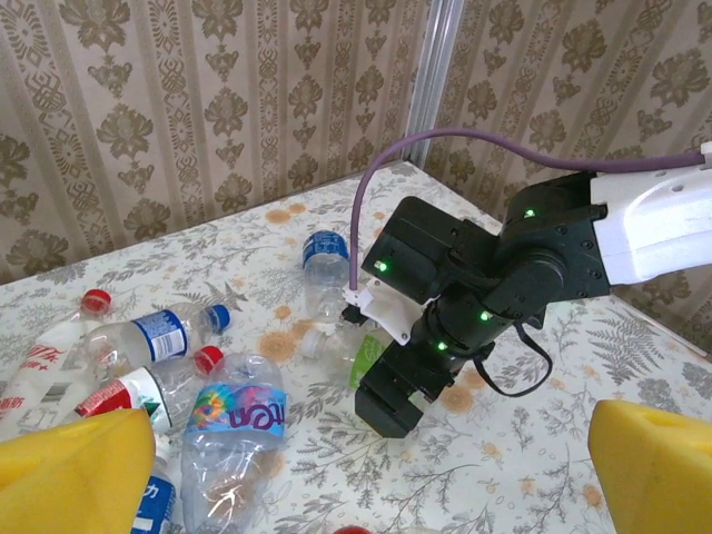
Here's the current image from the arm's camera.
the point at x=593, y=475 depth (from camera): 452 mm.
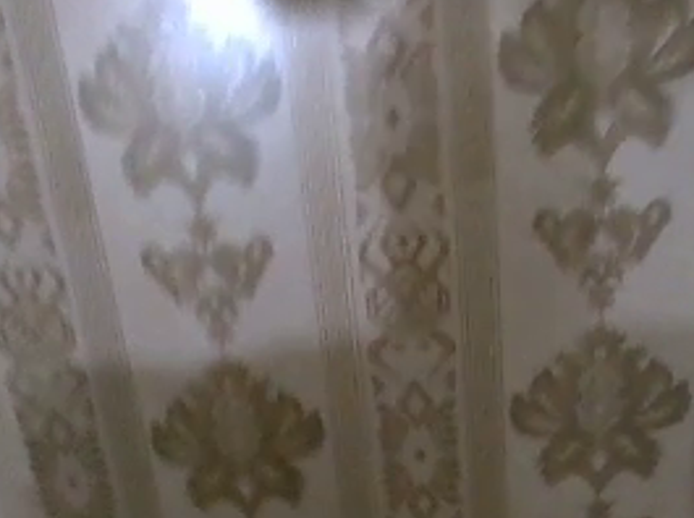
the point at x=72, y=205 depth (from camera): 365 mm.
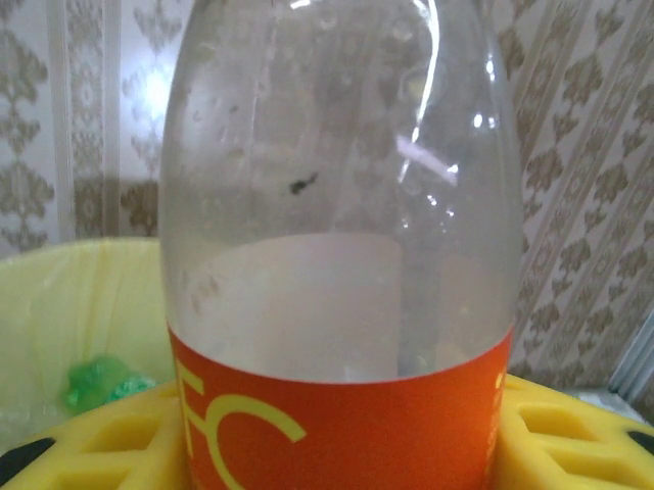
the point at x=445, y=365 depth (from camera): 57 mm.
